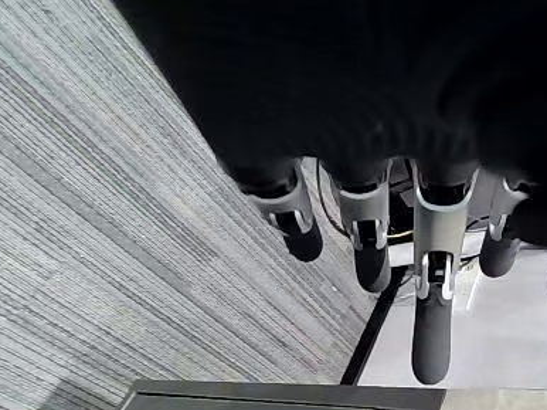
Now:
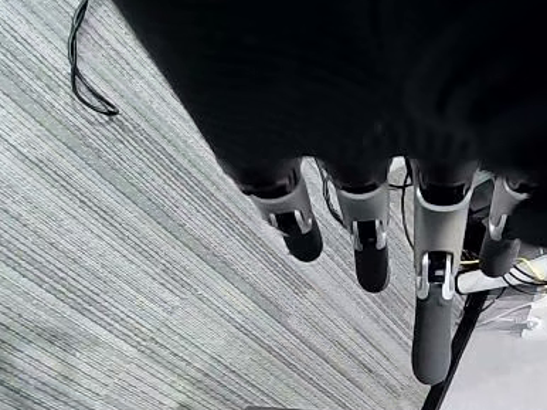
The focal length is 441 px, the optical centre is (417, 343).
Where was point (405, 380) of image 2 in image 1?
[323, 355]
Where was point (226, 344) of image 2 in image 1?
[116, 313]
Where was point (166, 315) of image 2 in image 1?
[42, 281]
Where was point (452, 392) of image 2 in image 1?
[371, 366]
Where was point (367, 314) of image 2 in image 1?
[280, 285]
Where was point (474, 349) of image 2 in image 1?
[392, 323]
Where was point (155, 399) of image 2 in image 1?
[31, 374]
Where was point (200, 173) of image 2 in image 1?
[80, 121]
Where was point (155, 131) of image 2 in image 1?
[24, 69]
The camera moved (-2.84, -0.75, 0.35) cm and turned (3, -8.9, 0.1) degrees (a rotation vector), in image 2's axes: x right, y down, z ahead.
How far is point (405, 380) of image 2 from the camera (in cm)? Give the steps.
Match in image 1: (323, 355)
Lens distortion: small
Corrected for the turn = (323, 355) rotated by (-3, 8.9, -0.1) degrees = (393, 378)
Shift in x = 393 - 405 = -12 px
Pixels from centre = 393 - 417 = -24 px
Depth = (focal length * move right - pixels from centre * move ahead) / shift = (441 * (-2.84) - (-24) * 0.35) / (-12) = (-1252.44 - (-8.4)) / (-12) = -1244.04 / (-12) = 103.7 cm
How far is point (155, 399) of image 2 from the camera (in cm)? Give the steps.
Match in image 1: (31, 374)
Lens distortion: small
Corrected for the turn = (31, 374) rotated by (-3, 8.9, -0.1) degrees = (137, 393)
Shift in x = 137 - 155 = -18 px
Pixels from centre = 137 - 417 = -280 px
Depth = (focal length * move right - pixels from centre * move ahead) / shift = (441 * (-2.84) - (-280) * 0.35) / (-18) = (-1252.44 - (-98)) / (-18) = -1154.44 / (-18) = 64.1 cm
